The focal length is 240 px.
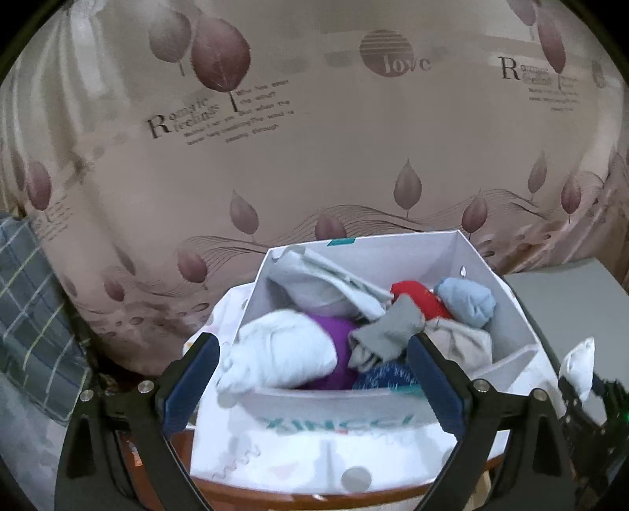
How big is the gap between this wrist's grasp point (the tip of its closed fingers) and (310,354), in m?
0.082

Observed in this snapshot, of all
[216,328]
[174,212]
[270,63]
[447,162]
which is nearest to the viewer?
[270,63]

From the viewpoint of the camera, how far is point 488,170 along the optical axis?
0.326 meters

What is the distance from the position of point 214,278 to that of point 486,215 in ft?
1.939

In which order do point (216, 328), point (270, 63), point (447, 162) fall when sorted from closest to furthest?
point (270, 63), point (447, 162), point (216, 328)

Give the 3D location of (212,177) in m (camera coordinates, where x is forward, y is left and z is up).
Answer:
(0.368, 0.171, 0.151)

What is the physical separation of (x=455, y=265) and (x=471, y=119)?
0.805 feet

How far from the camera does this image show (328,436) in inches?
8.81

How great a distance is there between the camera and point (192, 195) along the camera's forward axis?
1.254 feet

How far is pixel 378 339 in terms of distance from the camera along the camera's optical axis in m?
0.230

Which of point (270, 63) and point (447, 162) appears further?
point (447, 162)

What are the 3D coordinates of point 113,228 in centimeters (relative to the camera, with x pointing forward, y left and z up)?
(37.8, 42.4, 8.0)

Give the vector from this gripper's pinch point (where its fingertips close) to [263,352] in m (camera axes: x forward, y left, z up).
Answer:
(0.054, 0.040, -0.034)

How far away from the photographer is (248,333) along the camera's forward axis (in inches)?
8.44

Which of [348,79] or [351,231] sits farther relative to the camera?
[351,231]

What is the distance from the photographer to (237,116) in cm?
30.1

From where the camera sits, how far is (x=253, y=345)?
0.624ft

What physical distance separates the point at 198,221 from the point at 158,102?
9.53 inches

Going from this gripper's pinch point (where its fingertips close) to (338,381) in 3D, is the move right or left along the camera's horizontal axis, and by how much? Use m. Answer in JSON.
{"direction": "right", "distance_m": 0.025}

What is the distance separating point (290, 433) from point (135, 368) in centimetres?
74.8

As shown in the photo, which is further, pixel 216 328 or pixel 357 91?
pixel 216 328

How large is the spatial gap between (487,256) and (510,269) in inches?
2.79

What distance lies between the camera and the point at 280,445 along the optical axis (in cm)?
21.9

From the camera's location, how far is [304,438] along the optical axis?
22.5cm

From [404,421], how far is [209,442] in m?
0.232

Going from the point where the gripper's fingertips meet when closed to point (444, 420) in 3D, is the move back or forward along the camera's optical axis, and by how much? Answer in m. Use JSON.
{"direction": "back", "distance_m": 0.066}

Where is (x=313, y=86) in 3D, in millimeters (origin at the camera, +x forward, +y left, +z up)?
(274, -1, 256)
